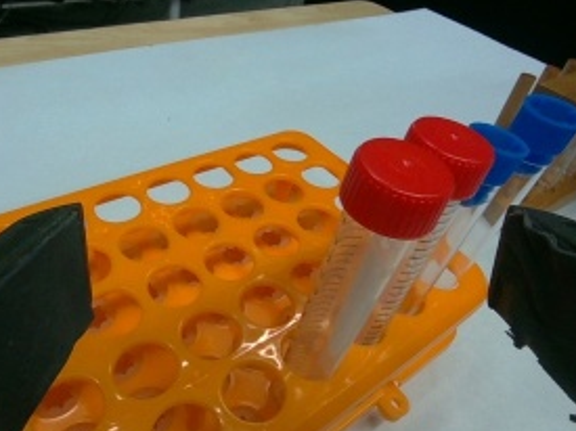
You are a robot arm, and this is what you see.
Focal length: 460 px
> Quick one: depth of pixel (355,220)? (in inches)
About 3.6 in
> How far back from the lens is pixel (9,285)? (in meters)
About 0.062 m
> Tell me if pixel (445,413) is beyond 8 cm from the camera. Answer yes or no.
Yes
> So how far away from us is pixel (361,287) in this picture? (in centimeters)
About 10.7 cm
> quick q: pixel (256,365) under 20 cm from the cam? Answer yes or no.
Yes
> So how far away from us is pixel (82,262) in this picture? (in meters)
About 0.086 m
